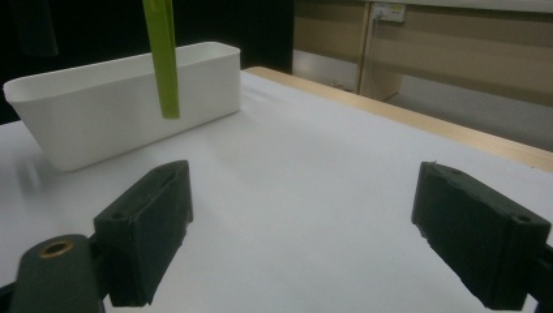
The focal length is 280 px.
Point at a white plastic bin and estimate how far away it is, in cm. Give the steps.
Position in the image: (118, 104)
Edge pixels: (27, 127), (239, 86)
Size in pixels = √((239 − 27)² + (127 − 86)²) = 216 px
True size ≈ 26.0 cm
Distance from the camera = focal length × true size ÷ size in pixels = 280 × 26.0 ÷ 216 = 33.7 cm
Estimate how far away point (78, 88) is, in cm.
38.7
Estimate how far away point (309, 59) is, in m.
2.248
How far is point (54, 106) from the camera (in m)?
0.294
